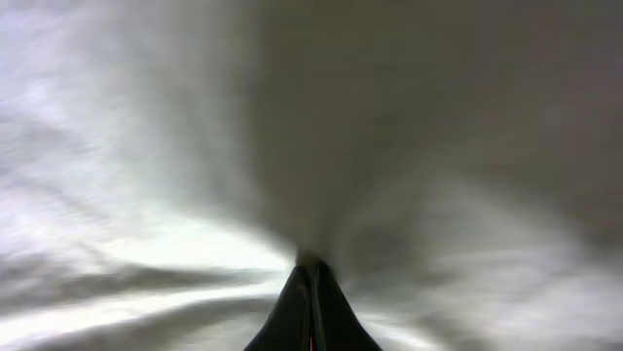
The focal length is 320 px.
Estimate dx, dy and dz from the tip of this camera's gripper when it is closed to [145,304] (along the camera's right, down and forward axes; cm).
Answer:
(-5.4, 0.8, 0.9)

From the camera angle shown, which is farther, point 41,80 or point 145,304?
point 145,304

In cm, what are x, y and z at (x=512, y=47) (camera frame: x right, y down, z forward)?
(4.0, -2.5, 6.1)

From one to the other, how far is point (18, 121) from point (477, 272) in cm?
13.1

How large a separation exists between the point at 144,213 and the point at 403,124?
75mm

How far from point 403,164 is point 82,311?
0.11 metres

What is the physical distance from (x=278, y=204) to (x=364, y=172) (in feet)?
0.08

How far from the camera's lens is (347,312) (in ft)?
0.22

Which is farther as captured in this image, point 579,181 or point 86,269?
point 86,269

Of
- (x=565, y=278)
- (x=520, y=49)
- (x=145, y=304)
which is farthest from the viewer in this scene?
(x=145, y=304)

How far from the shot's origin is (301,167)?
8.0cm

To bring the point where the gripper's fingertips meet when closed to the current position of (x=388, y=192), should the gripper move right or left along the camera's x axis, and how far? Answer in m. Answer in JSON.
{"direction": "right", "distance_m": 0.020}

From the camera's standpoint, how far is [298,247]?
0.09 metres

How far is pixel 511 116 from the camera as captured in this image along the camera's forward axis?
6.6cm

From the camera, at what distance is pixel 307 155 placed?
0.08 m

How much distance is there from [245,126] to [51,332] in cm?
10.5

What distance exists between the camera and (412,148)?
7.3 centimetres

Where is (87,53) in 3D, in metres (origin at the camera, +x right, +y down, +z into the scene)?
(-0.054, -0.029, 0.076)

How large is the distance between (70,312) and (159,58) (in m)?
0.09

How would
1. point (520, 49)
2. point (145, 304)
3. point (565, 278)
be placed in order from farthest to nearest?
point (145, 304) → point (565, 278) → point (520, 49)

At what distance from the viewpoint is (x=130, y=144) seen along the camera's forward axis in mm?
84

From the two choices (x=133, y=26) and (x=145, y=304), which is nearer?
(x=133, y=26)

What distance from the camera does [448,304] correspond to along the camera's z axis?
9.2 centimetres

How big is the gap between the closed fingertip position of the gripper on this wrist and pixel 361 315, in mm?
20

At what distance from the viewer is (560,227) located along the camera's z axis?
7.5 cm

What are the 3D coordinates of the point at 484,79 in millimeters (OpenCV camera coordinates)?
(36, -19, 64)
